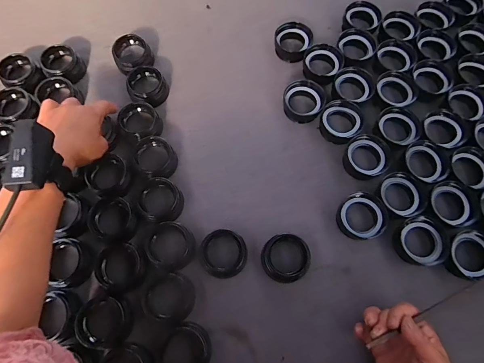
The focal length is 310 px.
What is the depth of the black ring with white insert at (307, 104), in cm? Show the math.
Opposite edges: (282, 101), (326, 101)
Real size ≈ 7.2 cm
Size in the image = 326 − 282 = 44 px
Depth = focal length × real size ÷ size in the image = 310 × 7.2 ÷ 44 = 50.7 cm
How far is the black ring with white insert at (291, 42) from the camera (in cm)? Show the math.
Opposite edges: (293, 21), (293, 62)
Real size ≈ 7.4 cm
Size in the image = 62 − 21 = 41 px
Depth = focal length × real size ÷ size in the image = 310 × 7.4 ÷ 41 = 56.0 cm
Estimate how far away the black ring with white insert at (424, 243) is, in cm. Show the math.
Opposite edges: (392, 240), (448, 240)
Real size ≈ 7.7 cm
Size in the image = 448 − 392 = 56 px
Depth = focal length × real size ÷ size in the image = 310 × 7.7 ÷ 56 = 42.6 cm
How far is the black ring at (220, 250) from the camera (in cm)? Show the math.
Opposite edges: (223, 228), (223, 278)
Real size ≈ 7.0 cm
Size in the image = 278 − 228 = 50 px
Depth = focal length × real size ÷ size in the image = 310 × 7.0 ÷ 50 = 43.4 cm
